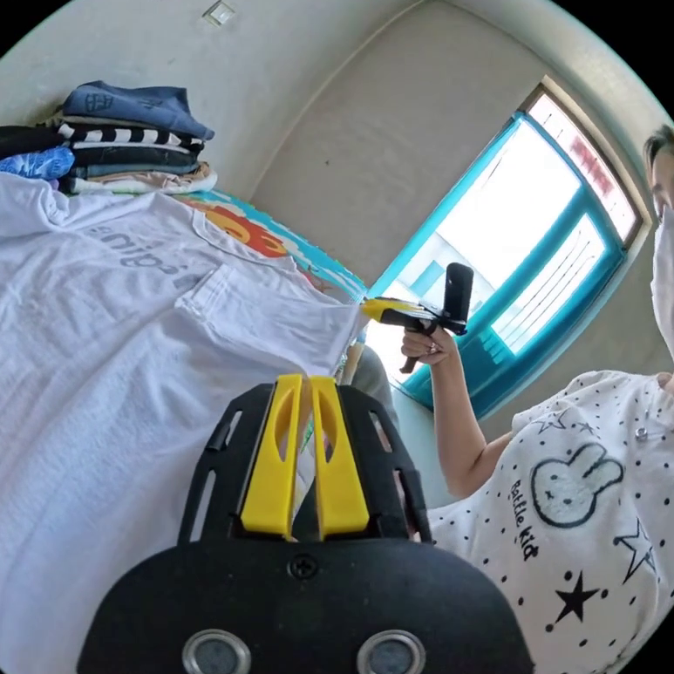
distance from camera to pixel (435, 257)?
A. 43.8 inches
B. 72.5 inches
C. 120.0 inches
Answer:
B.
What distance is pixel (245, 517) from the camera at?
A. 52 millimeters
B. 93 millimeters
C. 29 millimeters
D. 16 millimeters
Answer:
A.
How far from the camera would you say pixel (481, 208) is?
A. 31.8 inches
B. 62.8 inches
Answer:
B.
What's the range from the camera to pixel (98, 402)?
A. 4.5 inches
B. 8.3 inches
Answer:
A.
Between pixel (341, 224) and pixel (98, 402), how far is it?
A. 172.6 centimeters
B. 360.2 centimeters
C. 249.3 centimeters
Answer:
A.
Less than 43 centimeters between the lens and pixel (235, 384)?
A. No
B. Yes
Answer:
B.
